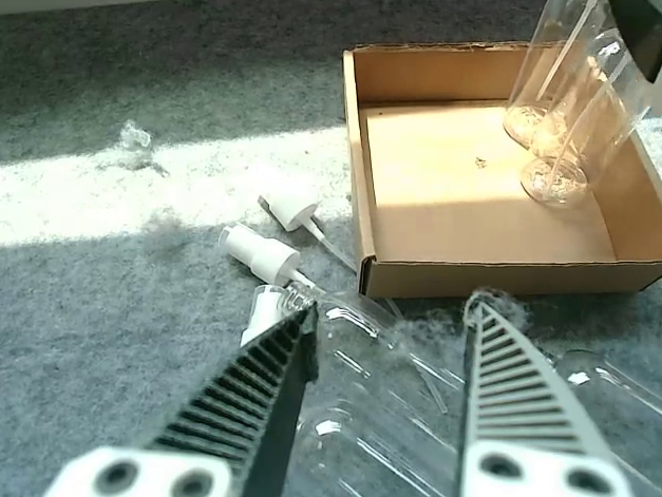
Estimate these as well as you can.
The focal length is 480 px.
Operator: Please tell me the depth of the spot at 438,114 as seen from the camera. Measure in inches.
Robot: 12.5 in
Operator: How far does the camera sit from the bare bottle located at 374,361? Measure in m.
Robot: 0.235 m
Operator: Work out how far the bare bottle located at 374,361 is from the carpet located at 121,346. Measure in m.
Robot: 0.127 m
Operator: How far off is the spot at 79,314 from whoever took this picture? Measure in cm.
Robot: 24.9 cm
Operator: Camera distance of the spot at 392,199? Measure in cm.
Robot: 28.2 cm
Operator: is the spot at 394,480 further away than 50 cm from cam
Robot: No
